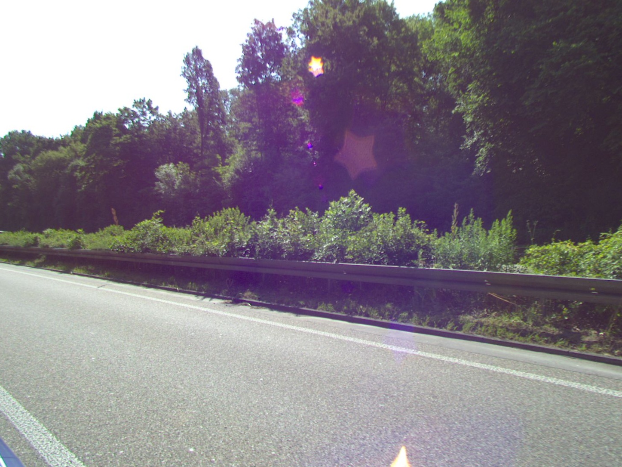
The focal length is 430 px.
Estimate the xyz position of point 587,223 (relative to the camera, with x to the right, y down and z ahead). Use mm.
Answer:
(13043, -453, 19719)

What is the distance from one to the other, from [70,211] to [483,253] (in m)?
66.6

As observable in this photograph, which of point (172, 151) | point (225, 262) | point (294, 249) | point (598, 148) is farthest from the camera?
point (172, 151)

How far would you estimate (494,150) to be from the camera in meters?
21.6

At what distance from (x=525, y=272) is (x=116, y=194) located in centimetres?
6412

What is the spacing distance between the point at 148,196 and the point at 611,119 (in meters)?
47.2

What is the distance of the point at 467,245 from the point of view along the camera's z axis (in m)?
7.52

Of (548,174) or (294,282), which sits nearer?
(294,282)

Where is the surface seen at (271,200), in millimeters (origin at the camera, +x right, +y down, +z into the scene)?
(-3221, -2586, 34974)

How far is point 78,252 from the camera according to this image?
17031mm

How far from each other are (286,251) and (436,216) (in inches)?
705

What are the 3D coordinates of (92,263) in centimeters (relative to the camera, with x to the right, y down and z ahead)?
(-960, 126, 1928)

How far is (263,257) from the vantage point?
9.44 m

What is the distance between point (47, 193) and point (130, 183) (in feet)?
67.6

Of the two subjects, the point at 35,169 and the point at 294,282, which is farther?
the point at 35,169

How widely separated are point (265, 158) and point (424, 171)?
1636 cm

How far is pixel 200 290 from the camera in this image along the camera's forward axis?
34.2ft

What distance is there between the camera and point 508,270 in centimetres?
693

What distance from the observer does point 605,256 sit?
616 cm

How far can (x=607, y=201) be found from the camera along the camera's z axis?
20.9 meters

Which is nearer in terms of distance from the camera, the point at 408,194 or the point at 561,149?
the point at 561,149

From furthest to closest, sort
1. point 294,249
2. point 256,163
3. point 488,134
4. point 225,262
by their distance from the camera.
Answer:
1. point 256,163
2. point 488,134
3. point 225,262
4. point 294,249

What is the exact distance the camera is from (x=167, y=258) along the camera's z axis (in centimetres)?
1230
